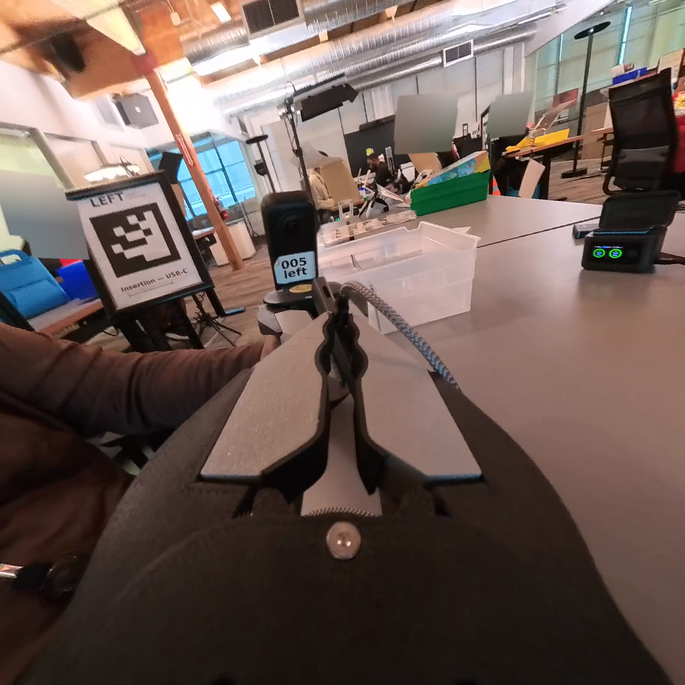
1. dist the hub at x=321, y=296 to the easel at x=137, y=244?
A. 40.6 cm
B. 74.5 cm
B
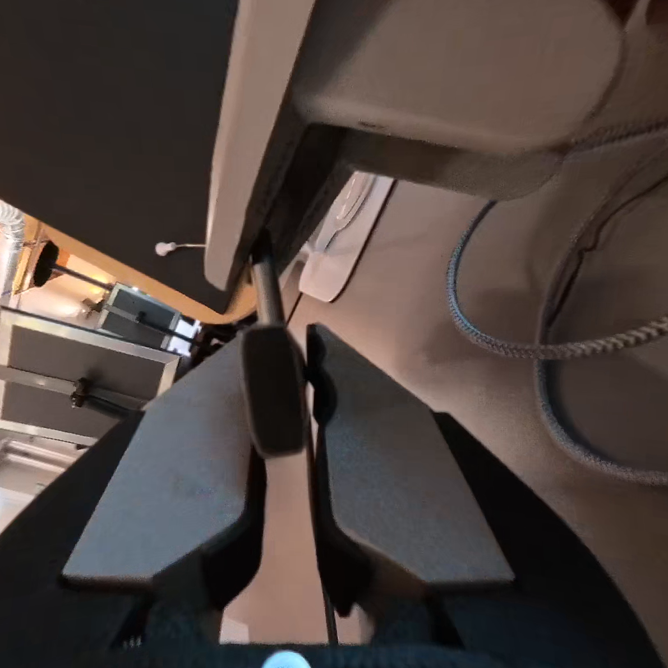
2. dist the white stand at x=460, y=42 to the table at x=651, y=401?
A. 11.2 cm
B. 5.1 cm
A
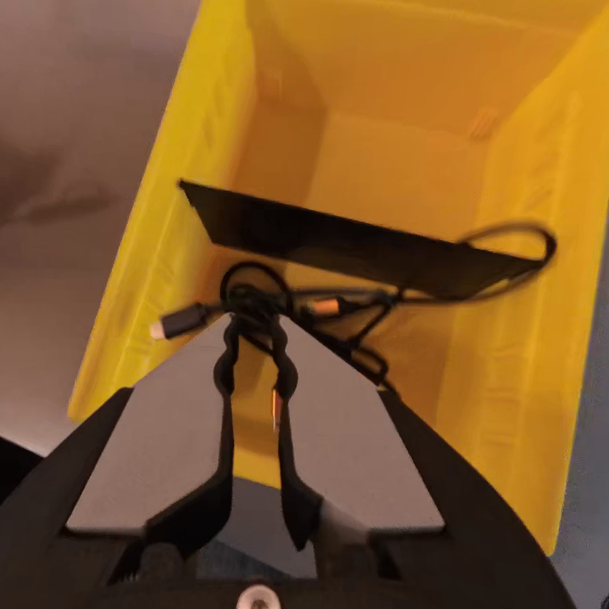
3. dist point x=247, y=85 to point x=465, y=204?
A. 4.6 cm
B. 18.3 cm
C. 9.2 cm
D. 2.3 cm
B
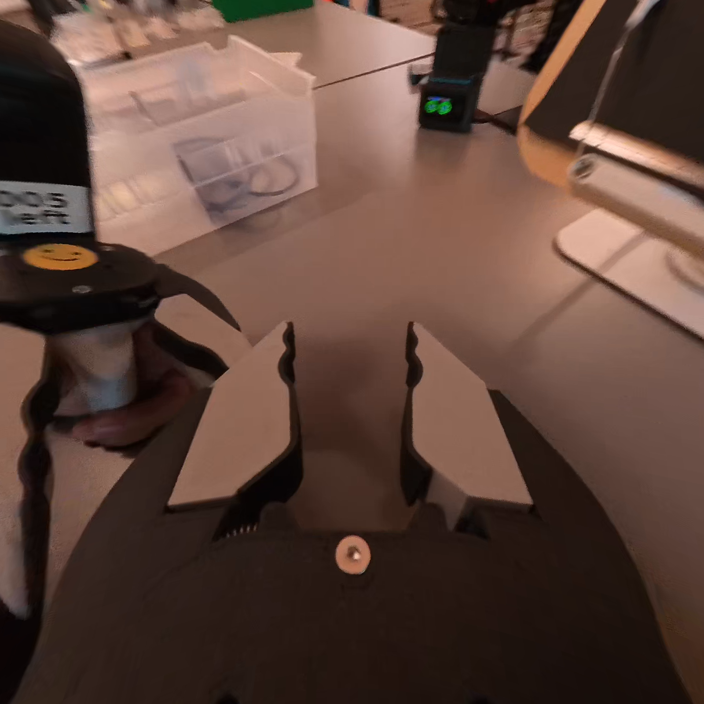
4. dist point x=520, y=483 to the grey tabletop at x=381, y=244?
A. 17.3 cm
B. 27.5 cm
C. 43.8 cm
B
